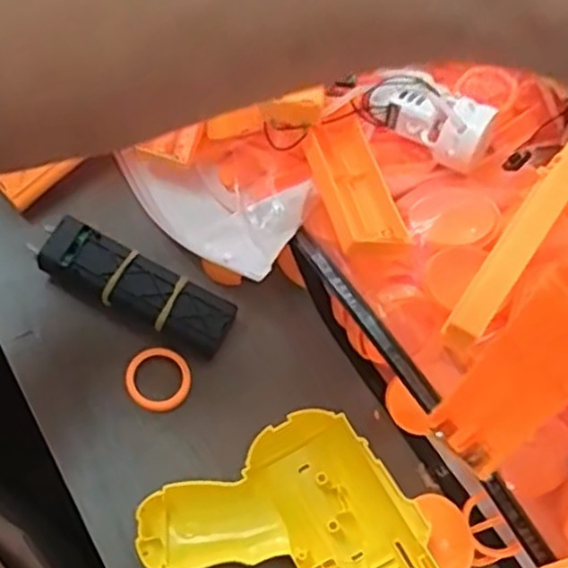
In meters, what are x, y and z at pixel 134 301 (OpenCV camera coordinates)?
(-0.082, 0.010, 0.385)

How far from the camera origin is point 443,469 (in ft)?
1.259

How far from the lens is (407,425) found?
379 mm

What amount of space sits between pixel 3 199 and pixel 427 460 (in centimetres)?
28.4

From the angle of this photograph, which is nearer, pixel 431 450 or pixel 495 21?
pixel 495 21

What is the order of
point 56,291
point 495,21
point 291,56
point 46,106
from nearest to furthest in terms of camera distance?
point 495,21 → point 291,56 → point 46,106 → point 56,291

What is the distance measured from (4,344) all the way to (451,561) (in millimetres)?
263

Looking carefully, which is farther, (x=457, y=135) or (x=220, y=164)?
(x=220, y=164)

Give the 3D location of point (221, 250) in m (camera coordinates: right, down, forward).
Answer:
(-0.035, -0.018, 0.403)

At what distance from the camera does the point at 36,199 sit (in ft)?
1.364

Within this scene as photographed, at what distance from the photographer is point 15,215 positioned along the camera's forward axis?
0.416m

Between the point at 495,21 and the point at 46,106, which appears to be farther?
the point at 46,106

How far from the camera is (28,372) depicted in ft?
1.245

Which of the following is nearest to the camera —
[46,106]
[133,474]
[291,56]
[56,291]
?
[291,56]

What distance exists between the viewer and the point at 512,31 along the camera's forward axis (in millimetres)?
156

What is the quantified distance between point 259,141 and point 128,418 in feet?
0.570

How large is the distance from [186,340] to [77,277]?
6.9cm

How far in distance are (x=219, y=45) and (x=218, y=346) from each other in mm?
228

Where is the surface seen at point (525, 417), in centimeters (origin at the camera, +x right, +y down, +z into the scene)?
(8.9, 5.0, 27.3)

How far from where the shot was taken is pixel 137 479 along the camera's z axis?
0.364 metres

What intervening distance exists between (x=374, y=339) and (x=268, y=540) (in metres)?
0.120

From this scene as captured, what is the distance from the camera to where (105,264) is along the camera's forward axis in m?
0.391

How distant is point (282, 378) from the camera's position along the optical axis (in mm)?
402
